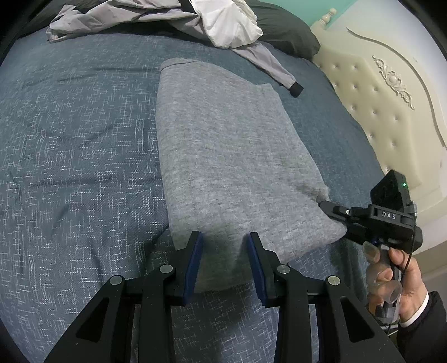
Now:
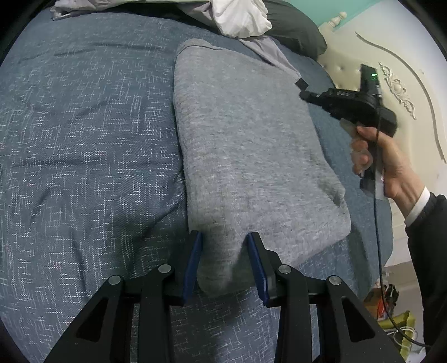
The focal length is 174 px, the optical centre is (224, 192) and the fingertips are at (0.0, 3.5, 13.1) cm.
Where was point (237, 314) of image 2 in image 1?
[241, 310]
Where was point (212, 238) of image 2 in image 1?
[212, 239]
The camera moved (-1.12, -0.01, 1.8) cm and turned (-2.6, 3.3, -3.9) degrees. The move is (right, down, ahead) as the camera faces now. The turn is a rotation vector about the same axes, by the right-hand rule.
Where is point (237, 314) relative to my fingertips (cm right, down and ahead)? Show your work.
Match in image 1: (241, 310)
Lens distortion: large, but it has little effect on this depth
With the camera's turn undone = (241, 310) rotated by (2.6, -3.3, 3.9) degrees = (223, 299)
Parallax in y = 299 - 314 = -15 px
Pixels from centre = 299 - 192 = 107 px
Depth = (focal length * move down - pixels from centre * move ahead) / parallax = (174 * (-0.01) - 107 * 1.8) / (-15) = (-1.74 - 192.6) / (-15) = -194.34 / (-15) = 13.0 cm
Right of the camera: about 1.1 cm
Down from the camera: about 11.2 cm
Offset = (right, down, depth) - fingertips = (1.1, 11.2, 13.0) - (0.0, 3.5, 13.1) = (1.1, 7.7, -0.1) cm
Between the fingers? no
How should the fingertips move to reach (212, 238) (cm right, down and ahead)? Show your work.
Match in image 1: (212, 239)
Lens distortion: small
With the camera's turn undone = (212, 239) rotated by (2.6, -3.3, 3.9) degrees = (199, 230)
Parallax in x = 199 - 212 = -13 px
Pixels from centre = 199 - 224 = -25 px
Depth = (focal length * move right - pixels from centre * move ahead) / parallax = (174 * (-1.12) - (-25) * 1.8) / (-13) = (-194.88 - (-45)) / (-13) = -149.88 / (-13) = 11.5 cm
Right of the camera: about -0.8 cm
Down from the camera: about 3.2 cm
Offset = (right, down, depth) - fingertips = (-0.8, 3.2, 11.5) - (0.0, 3.5, 13.1) = (-0.8, -0.3, -1.6) cm
Between the fingers? yes
